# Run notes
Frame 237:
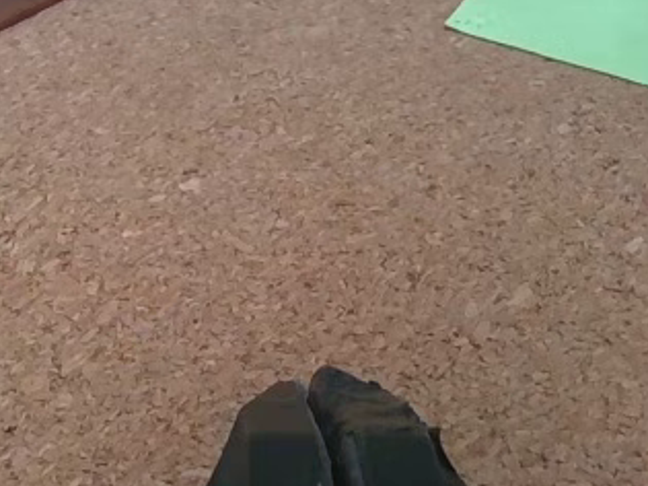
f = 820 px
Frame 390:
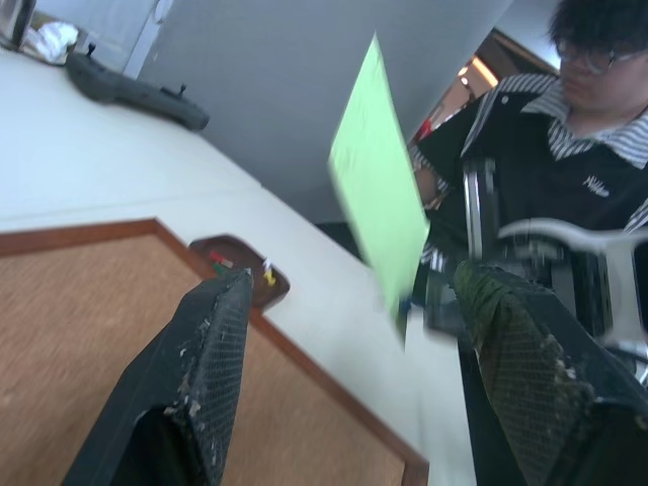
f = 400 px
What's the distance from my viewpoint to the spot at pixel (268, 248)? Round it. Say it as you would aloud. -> forty-seven centimetres
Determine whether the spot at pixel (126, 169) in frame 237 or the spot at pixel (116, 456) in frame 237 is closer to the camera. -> the spot at pixel (116, 456) in frame 237
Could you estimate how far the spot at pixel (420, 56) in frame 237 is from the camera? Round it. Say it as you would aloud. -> nineteen centimetres
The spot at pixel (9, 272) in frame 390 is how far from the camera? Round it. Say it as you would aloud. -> twenty-one centimetres
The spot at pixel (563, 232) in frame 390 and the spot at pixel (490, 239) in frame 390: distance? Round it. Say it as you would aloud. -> three centimetres
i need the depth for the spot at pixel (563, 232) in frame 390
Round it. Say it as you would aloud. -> seventeen centimetres
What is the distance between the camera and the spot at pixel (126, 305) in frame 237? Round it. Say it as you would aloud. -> thirteen centimetres
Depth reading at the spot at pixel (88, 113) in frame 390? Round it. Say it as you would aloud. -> forty-nine centimetres
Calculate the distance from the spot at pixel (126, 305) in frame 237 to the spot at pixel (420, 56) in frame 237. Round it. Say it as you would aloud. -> ten centimetres
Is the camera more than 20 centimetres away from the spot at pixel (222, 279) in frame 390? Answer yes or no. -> no
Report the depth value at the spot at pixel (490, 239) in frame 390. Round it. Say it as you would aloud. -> eighteen centimetres
